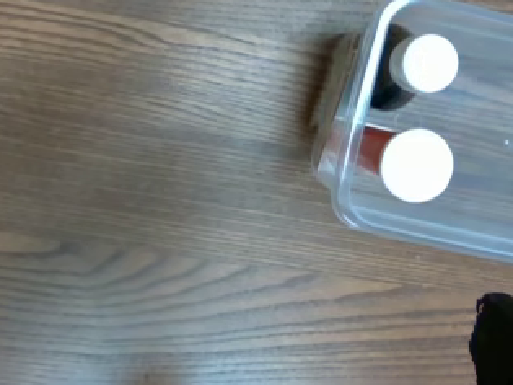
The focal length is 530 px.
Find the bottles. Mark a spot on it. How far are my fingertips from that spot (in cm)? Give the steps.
Where the fingertips would meet: at (213, 311), depth ≈ 9.5 cm
Bottles: at (417, 163), depth ≈ 24.6 cm
Forward = object depth - fingertip depth = 24.6 - 9.5 = 15.1 cm
Right of the fingertips ≈ 9.4 cm
Down from the fingertips ≈ -1.5 cm
Total distance = √(forward² + right² + down²) = √(15.1² + 9.4² + (-1.5)²) = 17.8 cm
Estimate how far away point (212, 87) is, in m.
0.374
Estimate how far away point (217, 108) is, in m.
0.376
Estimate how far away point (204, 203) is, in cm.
37.9
